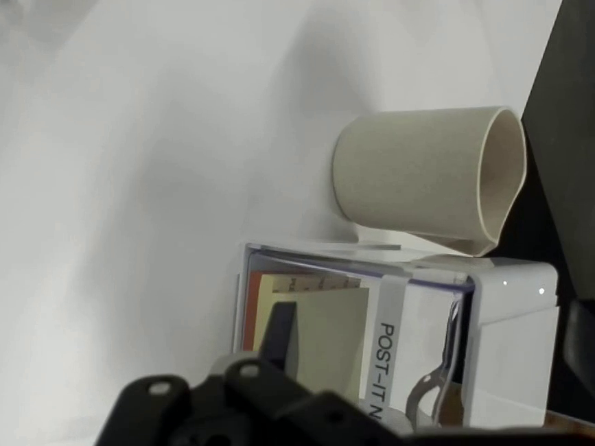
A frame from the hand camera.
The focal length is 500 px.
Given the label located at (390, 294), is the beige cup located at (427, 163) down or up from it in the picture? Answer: Up.
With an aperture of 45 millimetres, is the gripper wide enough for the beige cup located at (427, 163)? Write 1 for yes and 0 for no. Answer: 0
